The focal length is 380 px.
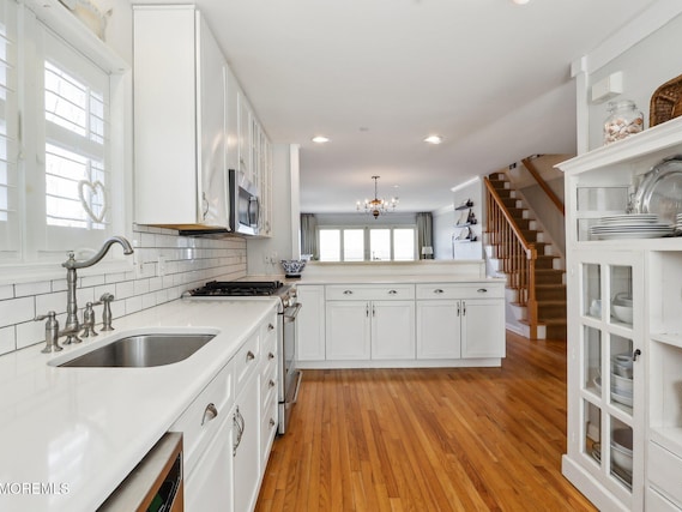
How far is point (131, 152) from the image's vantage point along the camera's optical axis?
178 cm

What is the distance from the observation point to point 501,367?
12.2ft

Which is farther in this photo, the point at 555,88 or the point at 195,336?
the point at 555,88

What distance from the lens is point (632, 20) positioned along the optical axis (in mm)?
2004

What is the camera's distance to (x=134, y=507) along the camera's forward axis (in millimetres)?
518

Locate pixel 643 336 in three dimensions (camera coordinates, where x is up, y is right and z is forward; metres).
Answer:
(-0.31, 1.16, 1.48)

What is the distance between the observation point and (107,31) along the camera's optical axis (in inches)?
64.1

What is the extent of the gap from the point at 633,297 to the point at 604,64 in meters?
1.49

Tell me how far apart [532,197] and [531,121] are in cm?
310

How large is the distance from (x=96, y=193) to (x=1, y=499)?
1361 mm

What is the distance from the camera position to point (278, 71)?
100 inches

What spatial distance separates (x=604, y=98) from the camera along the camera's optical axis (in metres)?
2.18

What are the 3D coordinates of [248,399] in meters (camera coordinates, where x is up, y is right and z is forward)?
(-0.56, -0.36, 1.47)

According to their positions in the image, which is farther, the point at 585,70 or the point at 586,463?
the point at 585,70

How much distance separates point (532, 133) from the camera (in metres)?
4.03

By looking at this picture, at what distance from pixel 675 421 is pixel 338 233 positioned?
36.3ft

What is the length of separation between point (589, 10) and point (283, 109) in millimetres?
2159

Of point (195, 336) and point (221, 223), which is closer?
point (195, 336)

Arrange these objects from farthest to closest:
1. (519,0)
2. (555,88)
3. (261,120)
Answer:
1. (261,120)
2. (555,88)
3. (519,0)

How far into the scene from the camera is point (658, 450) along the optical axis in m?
1.40

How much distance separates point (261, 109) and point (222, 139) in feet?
3.68

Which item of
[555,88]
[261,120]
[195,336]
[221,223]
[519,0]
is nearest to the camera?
[195,336]

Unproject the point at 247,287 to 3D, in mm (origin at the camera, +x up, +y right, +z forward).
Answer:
(-220, -662, 2653)
